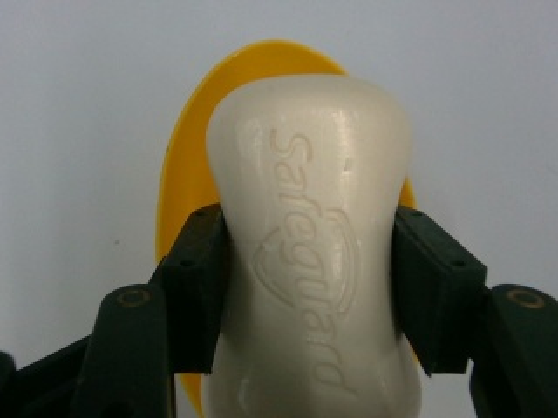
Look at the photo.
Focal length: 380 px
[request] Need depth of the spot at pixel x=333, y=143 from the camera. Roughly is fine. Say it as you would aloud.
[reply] eighty-four millimetres
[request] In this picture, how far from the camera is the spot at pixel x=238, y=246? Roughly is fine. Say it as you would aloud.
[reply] eighty-eight millimetres
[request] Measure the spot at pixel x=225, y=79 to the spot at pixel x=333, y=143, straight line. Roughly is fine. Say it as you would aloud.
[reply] forty-two millimetres
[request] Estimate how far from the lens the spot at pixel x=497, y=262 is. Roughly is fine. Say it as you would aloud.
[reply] one hundred seventy-three millimetres
